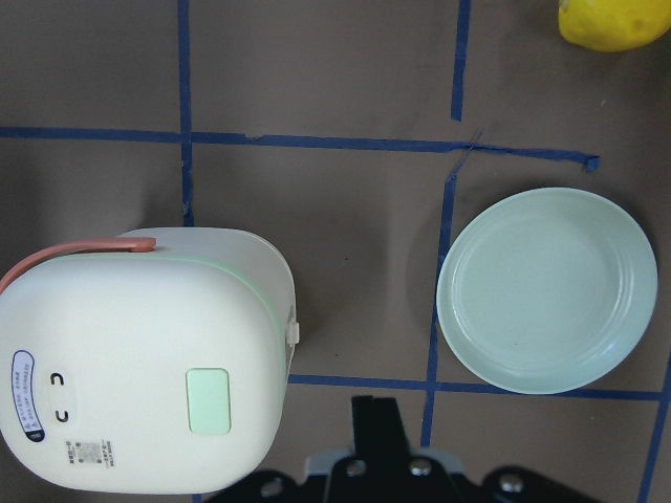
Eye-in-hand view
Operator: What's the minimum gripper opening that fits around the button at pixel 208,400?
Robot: 2.5 cm
